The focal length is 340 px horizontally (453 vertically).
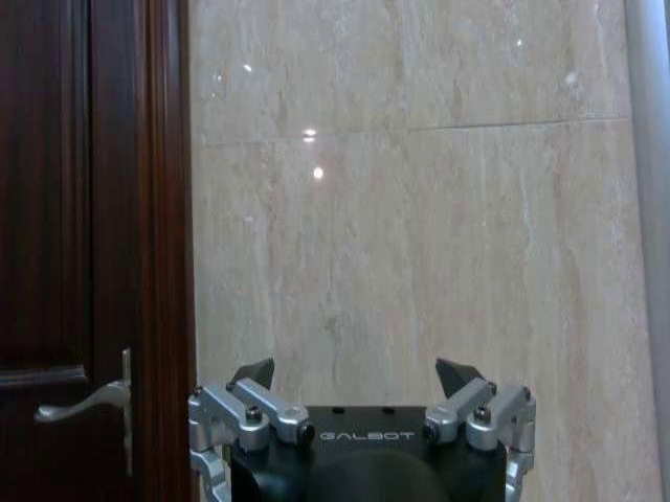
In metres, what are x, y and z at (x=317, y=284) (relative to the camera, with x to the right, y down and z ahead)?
(-0.022, 0.023, 0.370)

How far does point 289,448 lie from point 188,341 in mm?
270

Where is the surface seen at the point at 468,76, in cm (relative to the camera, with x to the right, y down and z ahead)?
(14.9, -15.4, 38.3)

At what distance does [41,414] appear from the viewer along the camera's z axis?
40.9 centimetres

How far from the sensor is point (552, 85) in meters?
0.38

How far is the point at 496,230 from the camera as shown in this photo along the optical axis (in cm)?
37.4

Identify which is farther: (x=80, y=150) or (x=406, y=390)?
(x=80, y=150)

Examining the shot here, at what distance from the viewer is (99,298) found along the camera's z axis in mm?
467

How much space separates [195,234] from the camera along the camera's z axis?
374 mm

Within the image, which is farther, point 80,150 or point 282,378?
point 80,150

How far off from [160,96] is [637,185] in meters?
0.53

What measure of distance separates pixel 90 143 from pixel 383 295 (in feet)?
1.45

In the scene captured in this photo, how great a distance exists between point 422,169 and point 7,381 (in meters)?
0.59

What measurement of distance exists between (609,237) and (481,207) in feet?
0.48

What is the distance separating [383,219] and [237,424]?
27.6cm

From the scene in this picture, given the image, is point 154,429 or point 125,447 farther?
point 125,447

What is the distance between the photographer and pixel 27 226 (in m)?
0.47

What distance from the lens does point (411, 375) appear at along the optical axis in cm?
36.5

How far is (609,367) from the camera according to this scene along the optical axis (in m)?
0.37

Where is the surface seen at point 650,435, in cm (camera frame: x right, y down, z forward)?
(33.8, 14.5, 36.3)

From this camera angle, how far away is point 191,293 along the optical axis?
1.172ft
